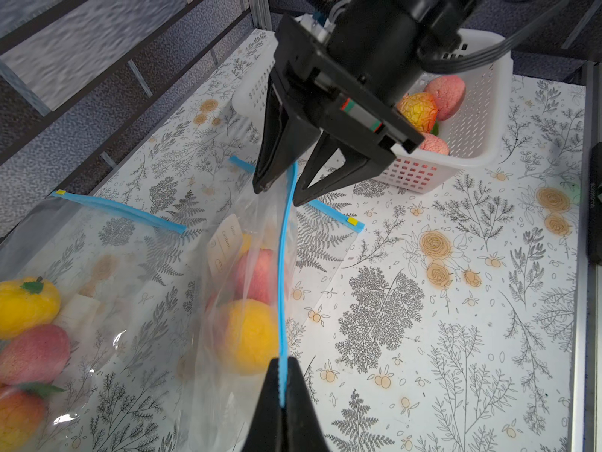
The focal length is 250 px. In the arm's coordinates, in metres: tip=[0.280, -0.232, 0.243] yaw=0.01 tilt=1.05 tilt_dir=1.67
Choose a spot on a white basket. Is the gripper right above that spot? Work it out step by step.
White basket: at (473, 130)
Going straight down, the gripper lands at: (310, 388)
Gap right in the picture ≈ 0.236 m
Gap up in the picture ≈ 0.267 m
Picture right, in the arm's axes = (cos(yaw), sin(yaw)) = (cos(0.01), sin(0.01)) = (1.000, 0.010)
Picture up, in the arm's axes = (-sin(yaw), cos(yaw)) = (-0.010, 1.000)
Move = gap right · picture right + gap up · picture up = 0.236 · (1.000, 0.010) + 0.267 · (-0.010, 1.000) = (0.233, 0.269) m
New position = tip + move = (0.280, -0.232) + (0.233, 0.269) = (0.513, 0.037) m
Length of the move = √(0.233² + 0.269²) = 0.356 m
Lined up (within 0.02 m)? 0.356 ≥ 0.02, so no
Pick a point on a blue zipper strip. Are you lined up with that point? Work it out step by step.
Blue zipper strip: at (109, 206)
Going straight down, the gripper lands at: (310, 388)
Gap right in the picture ≈ -0.309 m
Gap up in the picture ≈ 0.240 m
Picture right, in the arm's axes = (cos(yaw), sin(yaw)) = (cos(0.01), sin(0.01)) = (1.000, 0.010)
Picture up, in the arm's axes = (-sin(yaw), cos(yaw)) = (-0.010, 1.000)
Move = gap right · picture right + gap up · picture up = -0.309 · (1.000, 0.010) + 0.240 · (-0.010, 1.000) = (-0.311, 0.237) m
New position = tip + move = (0.280, -0.232) + (-0.311, 0.237) = (-0.031, 0.005) m
Length of the move = √((-0.311)² + 0.237²) = 0.391 m
Lined up (within 0.02 m)? 0.391 ≥ 0.02, so no
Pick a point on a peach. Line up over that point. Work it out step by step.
Peach: at (34, 358)
Going straight down, the gripper lands at: (310, 388)
Gap right in the picture ≈ -0.304 m
Gap up in the picture ≈ 0.028 m
Picture right, in the arm's axes = (cos(yaw), sin(yaw)) = (cos(0.01), sin(0.01)) = (1.000, 0.010)
Picture up, in the arm's axes = (-sin(yaw), cos(yaw)) = (-0.010, 1.000)
Move = gap right · picture right + gap up · picture up = -0.304 · (1.000, 0.010) + 0.028 · (-0.010, 1.000) = (-0.304, 0.025) m
New position = tip + move = (0.280, -0.232) + (-0.304, 0.025) = (-0.024, -0.207) m
Length of the move = √((-0.304)² + 0.025²) = 0.305 m
Lined up to begin with (within 0.02 m)? 0.305 ≥ 0.02, so no
